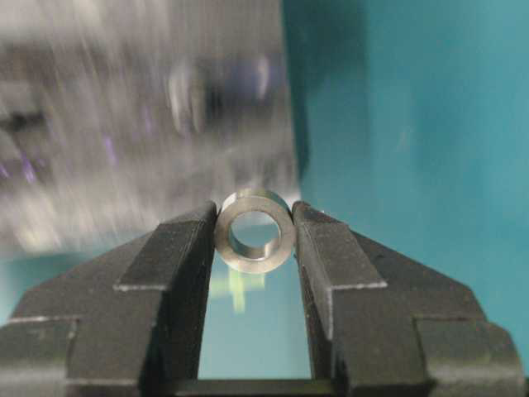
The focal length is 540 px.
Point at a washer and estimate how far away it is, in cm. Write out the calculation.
Location: (245, 258)
Opposite edges: (255, 188), (255, 273)
Size in pixels = 273 - 188 = 85 px
Real size ≈ 2.5 cm
Distance from the camera = focal length · real size / size in pixels = 540 · 2.5 / 85 = 15.9 cm
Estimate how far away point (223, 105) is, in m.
0.210
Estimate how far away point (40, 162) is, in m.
0.210
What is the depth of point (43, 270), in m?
0.247
